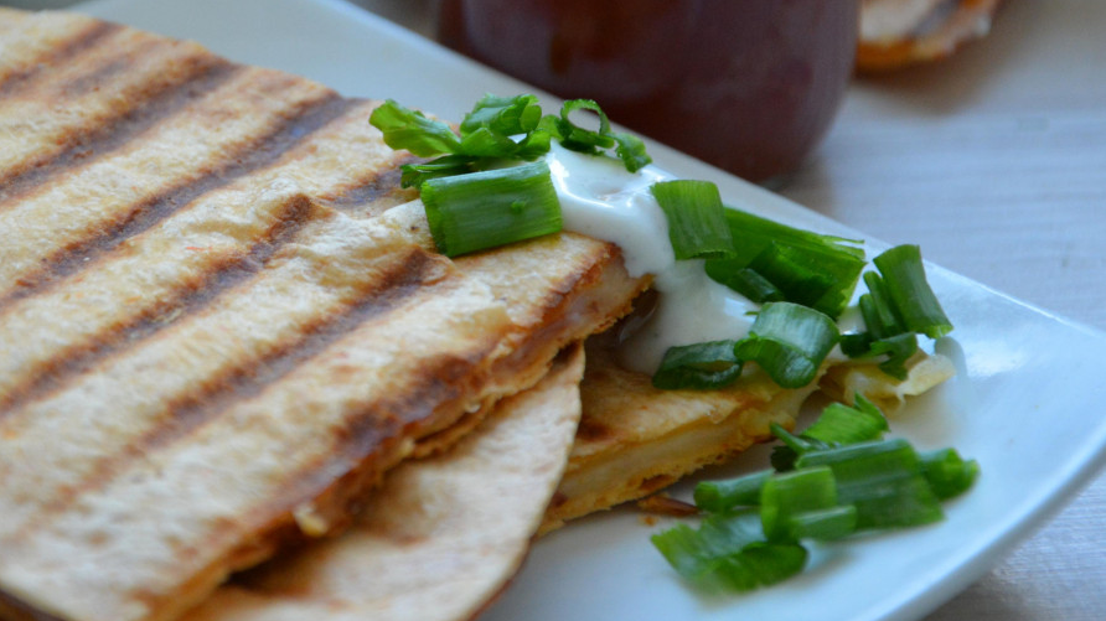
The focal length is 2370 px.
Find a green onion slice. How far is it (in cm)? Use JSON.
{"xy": [730, 553], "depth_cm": 31.0}
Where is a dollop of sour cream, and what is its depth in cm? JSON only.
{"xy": [645, 253], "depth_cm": 34.0}
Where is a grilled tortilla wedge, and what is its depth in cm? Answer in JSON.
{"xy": [114, 295], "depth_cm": 32.6}
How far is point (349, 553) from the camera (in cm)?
29.7
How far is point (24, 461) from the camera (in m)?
0.297
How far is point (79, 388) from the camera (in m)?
0.309
